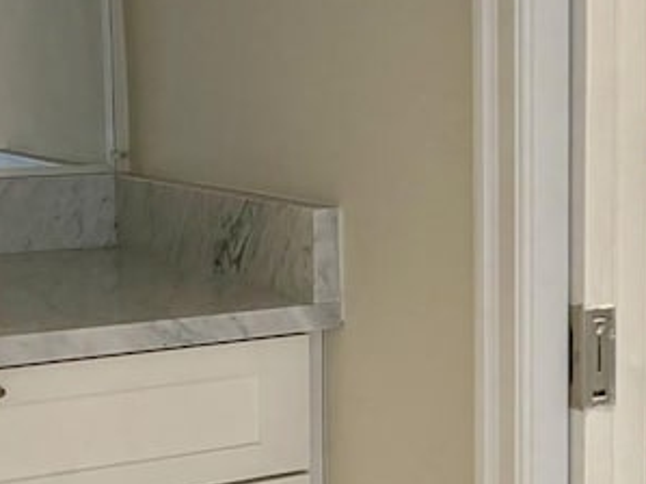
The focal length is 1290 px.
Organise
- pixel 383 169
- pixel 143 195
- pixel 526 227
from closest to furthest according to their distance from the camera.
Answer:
1. pixel 526 227
2. pixel 383 169
3. pixel 143 195

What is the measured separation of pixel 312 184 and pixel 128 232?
0.58 m

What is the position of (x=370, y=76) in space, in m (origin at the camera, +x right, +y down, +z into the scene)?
(0.05, -0.18, 1.39)

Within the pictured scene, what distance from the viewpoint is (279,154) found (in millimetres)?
1605

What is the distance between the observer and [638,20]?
115cm

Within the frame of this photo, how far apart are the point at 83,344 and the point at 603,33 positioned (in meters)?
0.64

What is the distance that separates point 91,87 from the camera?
205 centimetres

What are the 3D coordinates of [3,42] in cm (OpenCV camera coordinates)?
(-49, -31, 200)

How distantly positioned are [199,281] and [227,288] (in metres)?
0.08

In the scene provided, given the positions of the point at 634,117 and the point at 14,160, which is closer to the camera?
the point at 634,117

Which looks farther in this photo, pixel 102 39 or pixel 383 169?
pixel 102 39

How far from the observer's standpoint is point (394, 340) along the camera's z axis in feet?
4.57

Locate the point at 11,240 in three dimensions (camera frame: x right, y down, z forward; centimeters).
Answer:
(-47, 0, 201)

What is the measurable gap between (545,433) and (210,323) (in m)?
0.43

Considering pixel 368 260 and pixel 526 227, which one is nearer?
pixel 526 227

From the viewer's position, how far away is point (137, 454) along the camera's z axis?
4.74 ft

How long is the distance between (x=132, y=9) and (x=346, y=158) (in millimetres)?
696

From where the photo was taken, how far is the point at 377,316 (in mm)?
1422

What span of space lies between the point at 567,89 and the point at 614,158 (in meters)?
0.08

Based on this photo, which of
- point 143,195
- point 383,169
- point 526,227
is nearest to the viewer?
point 526,227

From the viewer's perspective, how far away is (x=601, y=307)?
46.5 inches

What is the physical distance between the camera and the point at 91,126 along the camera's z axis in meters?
2.05

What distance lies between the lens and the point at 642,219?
1.19 metres
